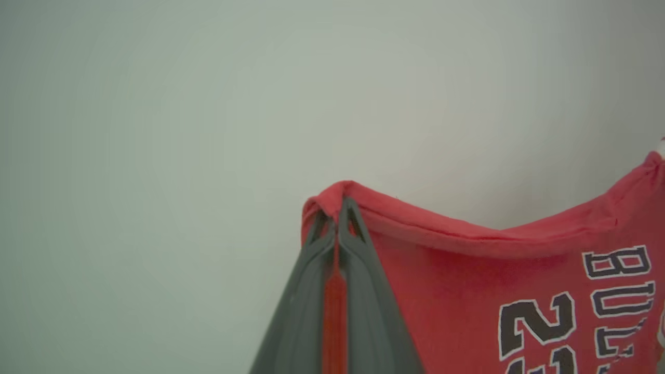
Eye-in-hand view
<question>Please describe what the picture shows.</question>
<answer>The picture shows a red sleeveless jersey with black and white lettering in front of a plain pale wall, with a dark gripper at the bottom edge reaching toward the fabric.</answer>
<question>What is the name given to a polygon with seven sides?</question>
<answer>A heptagon</answer>
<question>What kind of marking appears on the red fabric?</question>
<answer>Black lettering and numerals outlined in white</answer>
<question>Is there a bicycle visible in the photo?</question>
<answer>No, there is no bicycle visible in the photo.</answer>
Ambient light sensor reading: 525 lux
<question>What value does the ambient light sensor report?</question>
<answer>The ambient light sensor reports 525 lux.</answer>
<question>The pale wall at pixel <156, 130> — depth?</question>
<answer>33.0 centimetres</answer>
